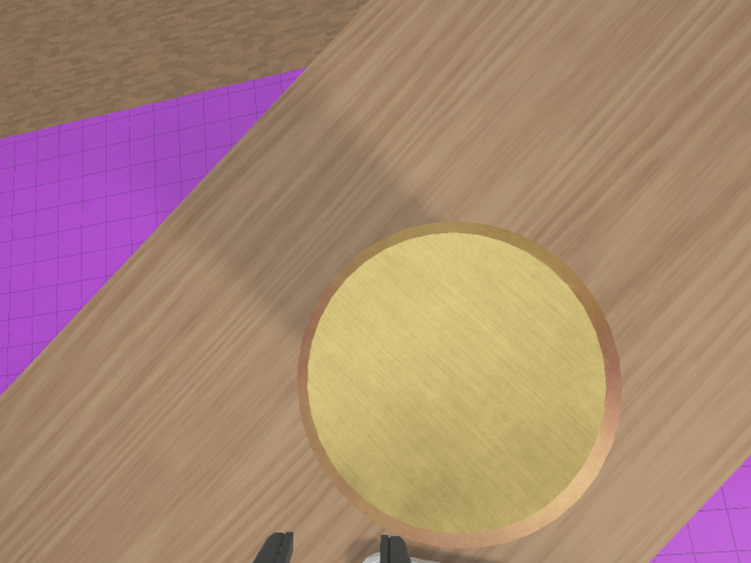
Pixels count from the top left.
Relative to my gripper, is the can on the left or the right?
Right.
Tell me how to nudge the arm so it's aiming right at the point at [736, 302]. Give it in centimeters. No need to be exact.
Right: 15 centimeters, up: 3 centimeters.
How big is the gap between the gripper tips and the point at [712, 460] in centimeters? No need to be exact.
Approximately 16 centimeters.
How far is the point at [85, 323] laterally from where the fingertips are in centimeters? No need to be exact.
Left: 14 centimeters.
What is the forward (approach-axis) distance from the jaw tips to the point at [85, 323] in centimeters? No need to be exact.
Approximately 16 centimeters.
